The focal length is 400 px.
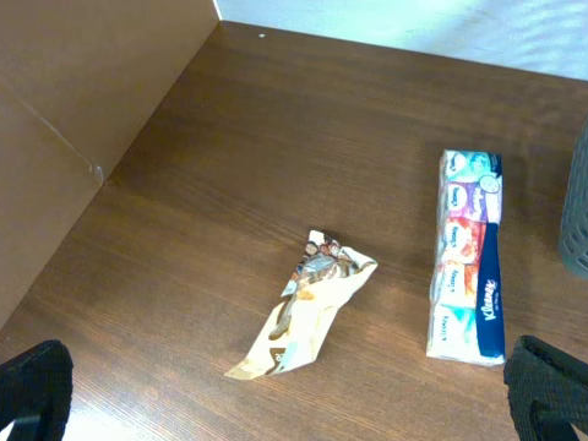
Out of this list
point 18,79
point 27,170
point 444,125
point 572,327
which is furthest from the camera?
point 444,125

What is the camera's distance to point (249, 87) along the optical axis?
0.73 meters

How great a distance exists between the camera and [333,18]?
2.337ft

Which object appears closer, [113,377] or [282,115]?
[113,377]

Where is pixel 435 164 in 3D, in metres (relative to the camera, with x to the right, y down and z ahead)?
(0.211, -0.083, 0.584)

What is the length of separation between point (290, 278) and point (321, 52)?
43.9 cm

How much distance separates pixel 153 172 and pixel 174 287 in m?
0.21

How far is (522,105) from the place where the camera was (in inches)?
23.72

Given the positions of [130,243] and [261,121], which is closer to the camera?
[130,243]

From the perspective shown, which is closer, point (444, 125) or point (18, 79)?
point (18, 79)

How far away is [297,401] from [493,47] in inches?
23.87

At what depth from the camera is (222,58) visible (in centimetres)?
77.6

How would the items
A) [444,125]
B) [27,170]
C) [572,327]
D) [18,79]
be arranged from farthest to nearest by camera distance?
[444,125] > [27,170] > [18,79] > [572,327]

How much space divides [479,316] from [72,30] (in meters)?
0.64

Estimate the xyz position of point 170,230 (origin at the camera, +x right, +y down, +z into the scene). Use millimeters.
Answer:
(-187, 16, 614)

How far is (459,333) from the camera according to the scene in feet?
1.38

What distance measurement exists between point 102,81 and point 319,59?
1.202ft

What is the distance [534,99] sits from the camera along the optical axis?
1.978 ft

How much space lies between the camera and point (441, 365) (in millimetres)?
460

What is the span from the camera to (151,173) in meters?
0.67

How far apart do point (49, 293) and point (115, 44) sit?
1.291 ft

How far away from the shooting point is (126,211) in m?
0.65

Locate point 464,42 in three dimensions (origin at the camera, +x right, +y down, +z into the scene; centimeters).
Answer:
(28.0, -29.2, 63.9)
